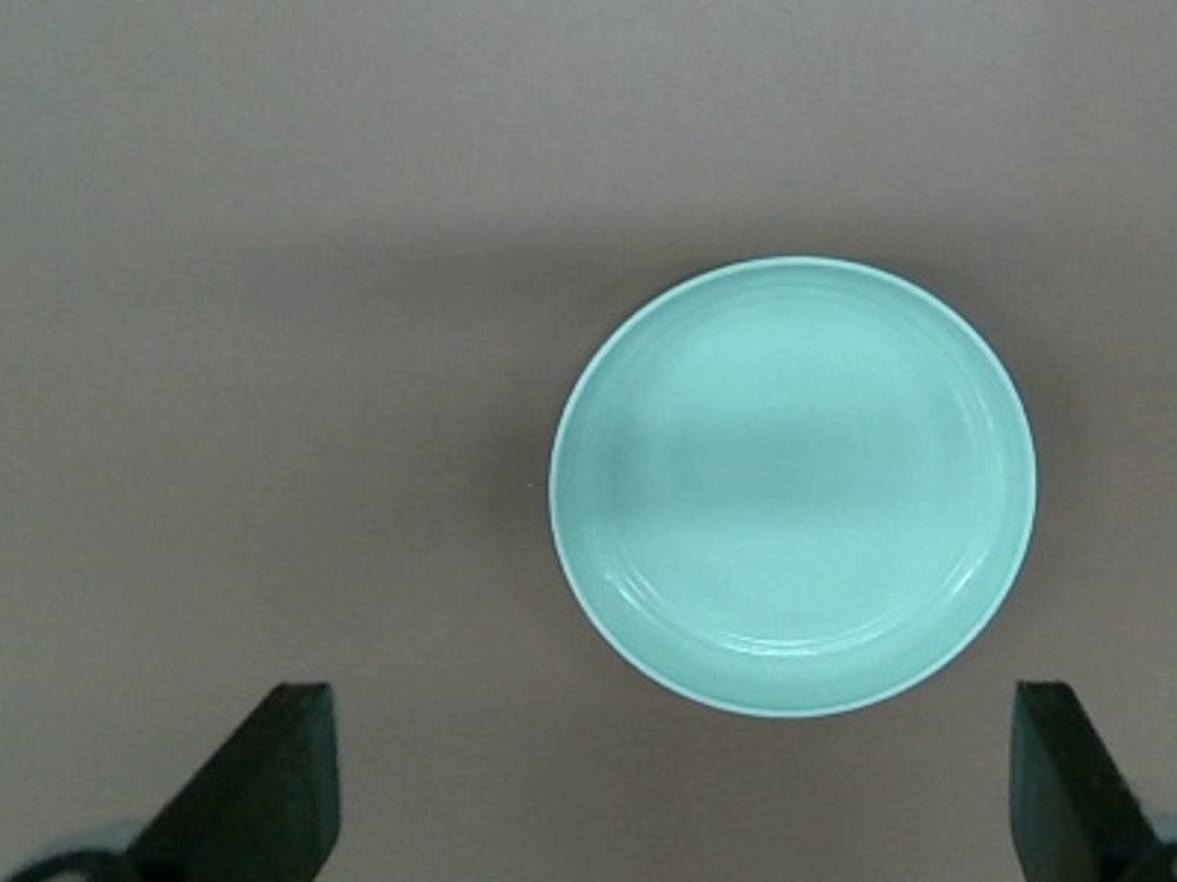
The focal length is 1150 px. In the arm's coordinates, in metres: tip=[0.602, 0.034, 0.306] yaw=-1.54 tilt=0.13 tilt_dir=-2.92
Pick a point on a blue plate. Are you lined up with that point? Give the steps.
Blue plate: pixel (794, 455)
Where the gripper would land: (704, 279)
Error right in the image ≈ 0.036 m
Error up in the image ≈ -0.081 m
Image right, in the arm's axes = (cos(yaw), sin(yaw)) = (cos(-1.54), sin(-1.54)) = (0.031, -1.000)
Image up, in the arm's axes = (-sin(yaw), cos(yaw)) = (1.000, 0.031)
Move = error right · image right + error up · image up = 0.036 · (0.031, -1.000) + (-0.081) · (1.000, 0.031) = (-0.080, -0.039) m
New position = tip + move = (0.602, 0.034) + (-0.080, -0.039) = (0.522, -0.005) m
Distance to move = √((-0.080)² + (-0.039)²) = 0.089 m
Lined up (within 0.02 m)? 0.089 ≥ 0.02, so no
